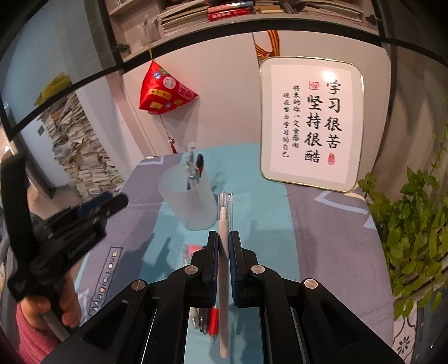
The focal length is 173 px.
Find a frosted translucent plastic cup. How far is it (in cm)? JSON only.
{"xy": [193, 202], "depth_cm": 23.8}
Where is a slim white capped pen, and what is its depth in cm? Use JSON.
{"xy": [223, 252], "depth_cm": 11.3}
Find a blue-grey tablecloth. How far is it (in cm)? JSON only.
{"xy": [260, 179], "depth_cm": 33.8}
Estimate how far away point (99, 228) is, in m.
0.12
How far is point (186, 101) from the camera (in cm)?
53.0
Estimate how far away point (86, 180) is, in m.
1.11
